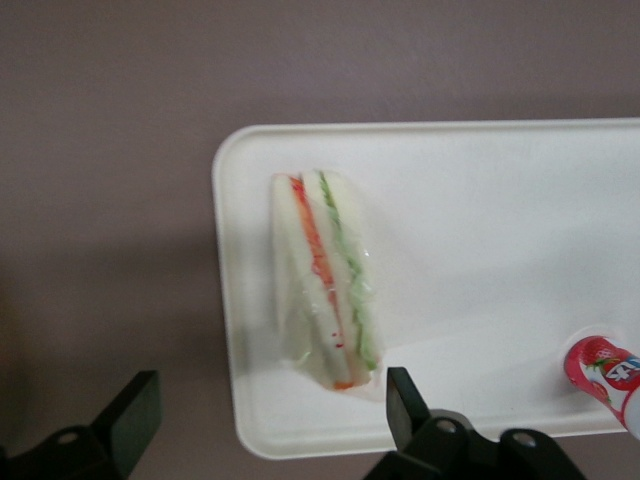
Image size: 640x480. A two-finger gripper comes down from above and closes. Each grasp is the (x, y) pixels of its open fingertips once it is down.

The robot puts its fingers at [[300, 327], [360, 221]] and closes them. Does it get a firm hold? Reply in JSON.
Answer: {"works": false, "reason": "slips"}

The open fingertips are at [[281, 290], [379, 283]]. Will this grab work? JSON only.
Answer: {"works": true}

